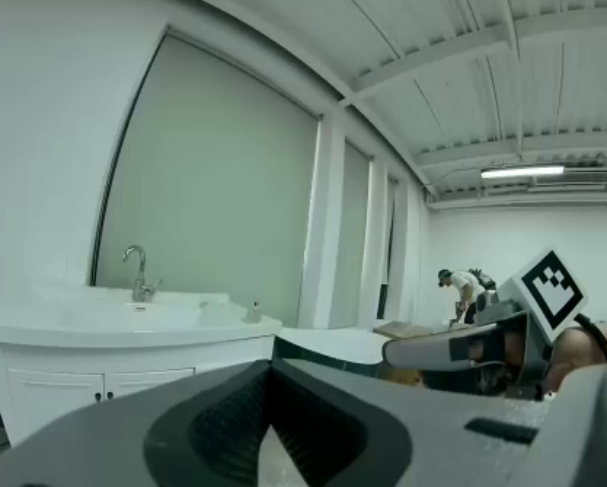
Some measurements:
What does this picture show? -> A wide-angle view over a gripper shows a white room with a sink and cabinet on the left, a black-and-white square marker on the right, and a person bending over in the background.
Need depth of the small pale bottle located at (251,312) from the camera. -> 3.0 ft.
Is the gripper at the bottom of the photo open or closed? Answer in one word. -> Closed
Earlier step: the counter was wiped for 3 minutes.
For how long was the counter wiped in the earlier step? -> The counter was wiped for 3 minutes.
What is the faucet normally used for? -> Supplying running water
